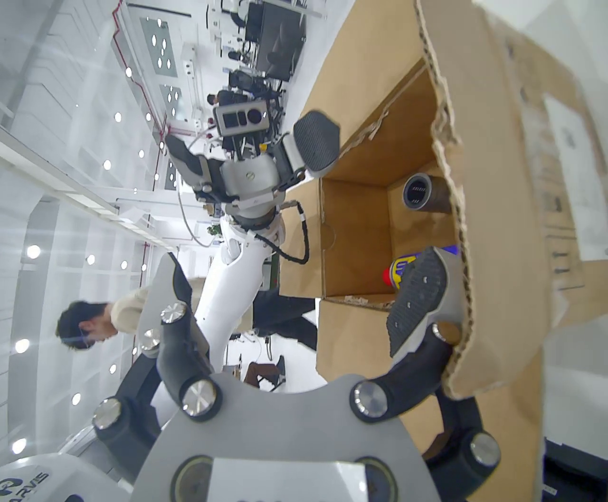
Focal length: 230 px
depth reading for pixel (229, 127) - 267 mm
pixel (436, 185) camera distance - 322 mm
real distance pixel (357, 290) to pixel (229, 127) - 346 mm
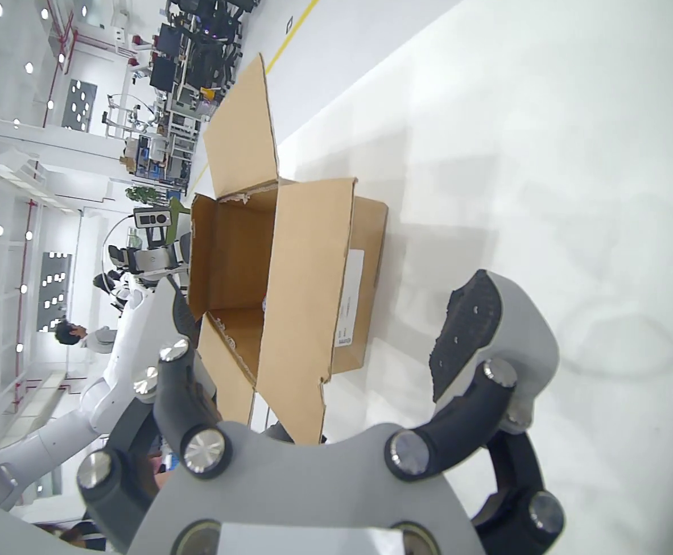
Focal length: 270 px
depth reading for pixel (250, 396) - 316 mm
pixel (361, 342) camera distance - 385 mm
real distance pixel (483, 128) to pixel (250, 396) - 384 mm
